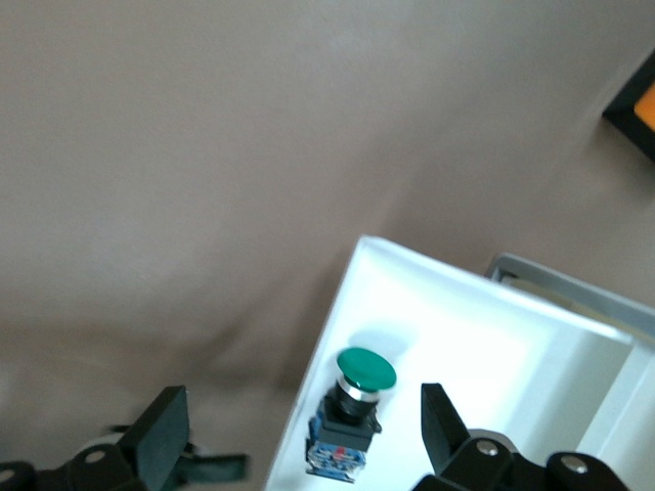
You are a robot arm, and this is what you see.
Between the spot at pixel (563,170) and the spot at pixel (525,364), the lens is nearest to the spot at pixel (525,364).
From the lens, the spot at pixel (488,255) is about 33.8 cm away.
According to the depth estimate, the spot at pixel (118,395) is 34.2 cm from the camera.
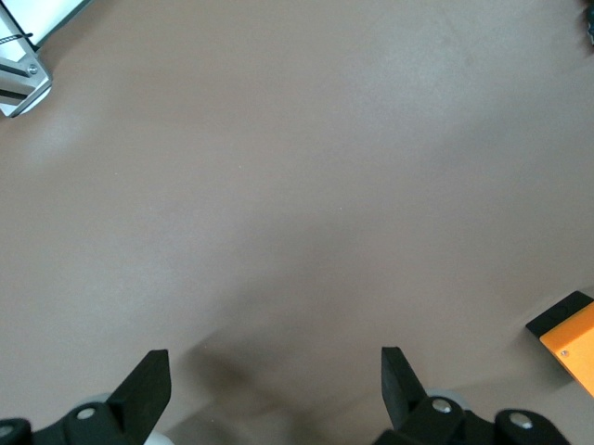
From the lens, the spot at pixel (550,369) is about 42.4 cm away.
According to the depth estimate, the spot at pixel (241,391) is 47.7 cm from the camera.
